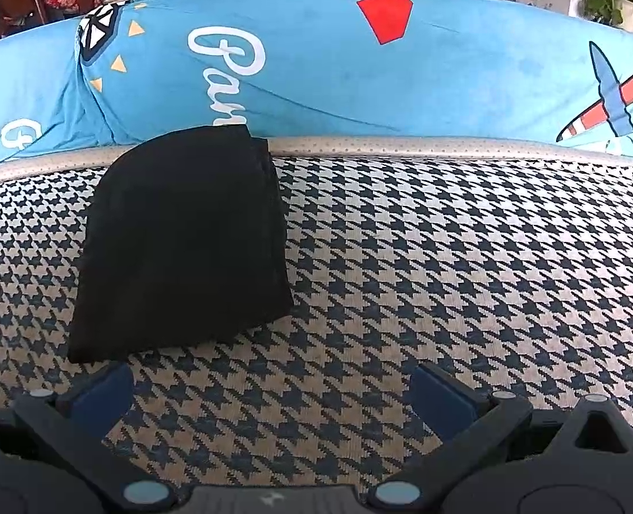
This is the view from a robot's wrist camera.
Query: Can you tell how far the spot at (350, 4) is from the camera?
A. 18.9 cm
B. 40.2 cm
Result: B
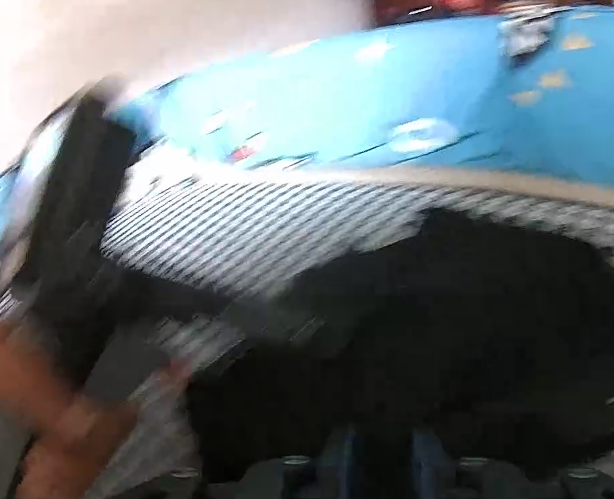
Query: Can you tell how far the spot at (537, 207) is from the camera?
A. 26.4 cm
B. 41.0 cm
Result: B
